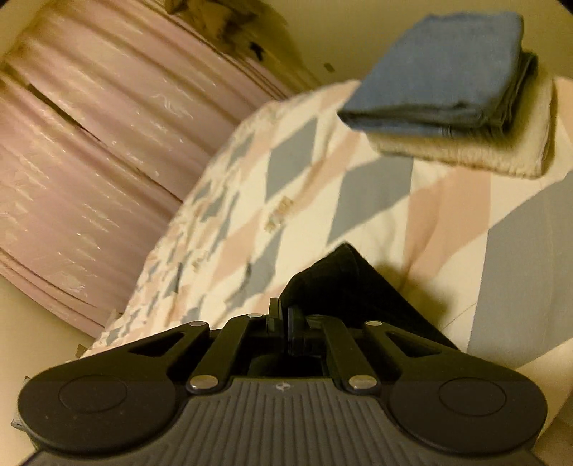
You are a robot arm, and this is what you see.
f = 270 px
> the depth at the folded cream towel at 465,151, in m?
0.226 m
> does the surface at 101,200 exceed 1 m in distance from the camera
Yes
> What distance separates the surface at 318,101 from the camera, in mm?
580 mm
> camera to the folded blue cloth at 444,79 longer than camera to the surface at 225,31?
No
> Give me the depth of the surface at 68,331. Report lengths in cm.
163.5 cm
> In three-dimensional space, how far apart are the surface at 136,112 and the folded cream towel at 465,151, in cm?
189.4 cm
